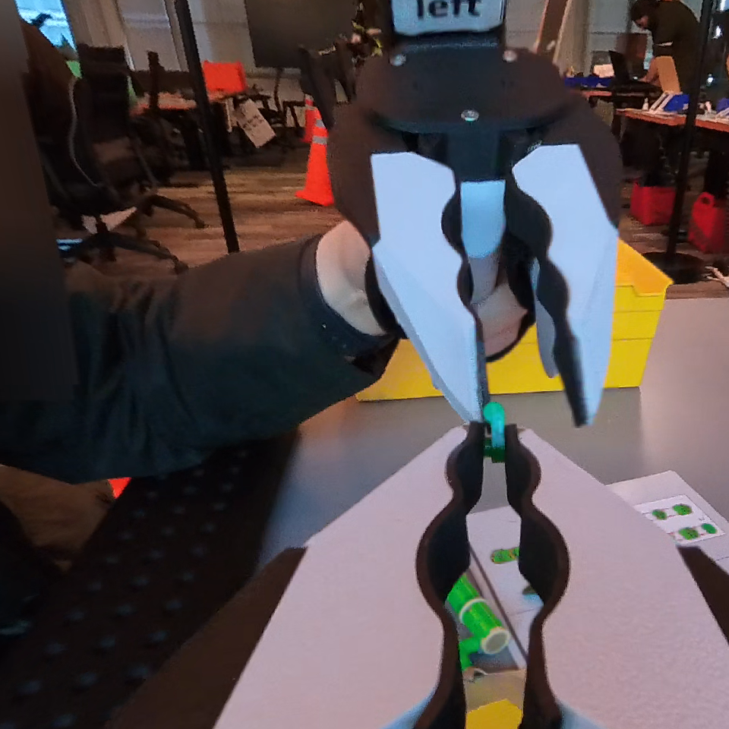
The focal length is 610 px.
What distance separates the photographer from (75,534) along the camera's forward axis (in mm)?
548

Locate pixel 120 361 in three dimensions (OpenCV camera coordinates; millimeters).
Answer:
(-146, 4, 436)

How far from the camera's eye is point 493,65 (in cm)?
23.5

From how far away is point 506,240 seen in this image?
0.238m

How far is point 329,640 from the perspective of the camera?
7.7 cm

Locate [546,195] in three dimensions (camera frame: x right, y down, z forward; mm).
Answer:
(57, -51, 192)

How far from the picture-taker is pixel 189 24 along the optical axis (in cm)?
266.5

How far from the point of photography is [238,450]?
471 millimetres

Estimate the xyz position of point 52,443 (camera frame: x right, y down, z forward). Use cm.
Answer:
(-19.0, 5.6, 43.9)

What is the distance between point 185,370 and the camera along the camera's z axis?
41.5 centimetres

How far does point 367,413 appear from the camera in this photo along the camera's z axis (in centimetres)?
54.7

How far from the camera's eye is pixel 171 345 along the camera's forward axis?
41.9cm
